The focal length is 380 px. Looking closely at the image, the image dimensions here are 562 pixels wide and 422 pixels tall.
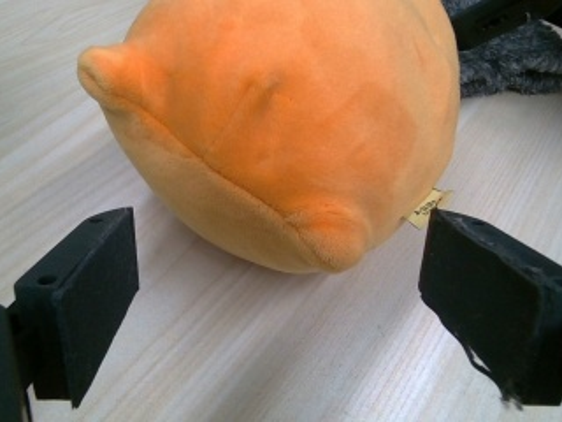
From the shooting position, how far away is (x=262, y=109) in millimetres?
112

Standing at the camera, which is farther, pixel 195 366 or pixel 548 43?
pixel 548 43

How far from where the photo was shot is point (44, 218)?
169 millimetres

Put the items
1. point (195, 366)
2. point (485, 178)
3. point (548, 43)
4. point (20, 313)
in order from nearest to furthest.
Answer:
point (20, 313) < point (195, 366) < point (485, 178) < point (548, 43)

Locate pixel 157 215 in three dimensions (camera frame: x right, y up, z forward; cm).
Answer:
(-6.1, -0.2, 18.1)

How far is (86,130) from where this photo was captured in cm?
20.1

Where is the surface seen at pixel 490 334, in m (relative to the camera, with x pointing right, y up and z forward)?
(0.042, -0.025, 0.080)

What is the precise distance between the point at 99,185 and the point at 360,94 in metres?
0.135

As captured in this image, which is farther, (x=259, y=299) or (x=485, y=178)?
(x=485, y=178)

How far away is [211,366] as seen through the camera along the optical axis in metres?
0.150

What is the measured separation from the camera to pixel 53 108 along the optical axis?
0.674 feet

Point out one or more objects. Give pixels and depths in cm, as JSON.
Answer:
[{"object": "toy", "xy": [287, 123], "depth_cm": 11.3}]

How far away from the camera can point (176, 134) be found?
0.391ft

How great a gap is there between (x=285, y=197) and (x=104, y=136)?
135 millimetres

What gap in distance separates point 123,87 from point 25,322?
0.081 meters

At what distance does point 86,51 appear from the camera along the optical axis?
119 mm

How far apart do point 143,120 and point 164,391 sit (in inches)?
3.96

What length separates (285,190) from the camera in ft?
0.380
